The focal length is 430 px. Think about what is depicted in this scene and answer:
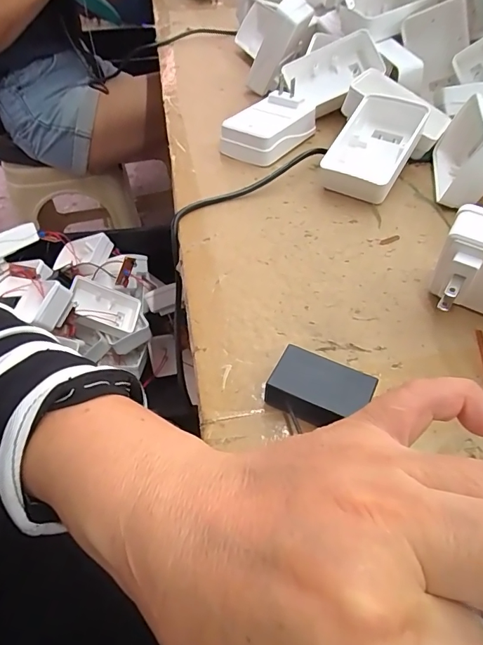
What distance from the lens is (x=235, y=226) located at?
32.2 centimetres

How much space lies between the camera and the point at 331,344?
24.6cm

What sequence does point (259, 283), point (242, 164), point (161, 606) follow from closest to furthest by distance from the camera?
point (161, 606) < point (259, 283) < point (242, 164)

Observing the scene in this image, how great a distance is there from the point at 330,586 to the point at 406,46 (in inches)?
19.89

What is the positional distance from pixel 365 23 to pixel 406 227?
0.24 meters

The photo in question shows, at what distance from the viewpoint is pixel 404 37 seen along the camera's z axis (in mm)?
432

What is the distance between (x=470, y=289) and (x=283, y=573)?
206 mm

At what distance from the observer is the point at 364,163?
14.85 inches

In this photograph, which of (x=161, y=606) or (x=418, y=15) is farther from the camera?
(x=418, y=15)

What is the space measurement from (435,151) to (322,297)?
211 mm

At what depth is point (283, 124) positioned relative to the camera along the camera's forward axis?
37.7cm

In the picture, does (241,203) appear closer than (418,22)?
Yes

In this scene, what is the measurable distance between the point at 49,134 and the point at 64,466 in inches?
38.75

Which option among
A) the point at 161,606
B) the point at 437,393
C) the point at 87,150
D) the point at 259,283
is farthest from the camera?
the point at 87,150

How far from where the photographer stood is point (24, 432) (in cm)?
16.8

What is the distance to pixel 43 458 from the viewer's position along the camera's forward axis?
0.531ft

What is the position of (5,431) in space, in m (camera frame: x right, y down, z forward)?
(-0.092, 0.043, 0.169)

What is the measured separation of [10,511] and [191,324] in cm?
13.1

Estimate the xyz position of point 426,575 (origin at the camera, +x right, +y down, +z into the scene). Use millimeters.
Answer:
(41, 56, 95)

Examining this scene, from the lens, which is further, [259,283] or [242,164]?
[242,164]

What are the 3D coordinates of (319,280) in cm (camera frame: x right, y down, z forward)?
(5.1, -2.7, 28.1)

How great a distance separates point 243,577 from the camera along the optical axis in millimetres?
103

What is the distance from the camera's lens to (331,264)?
292mm
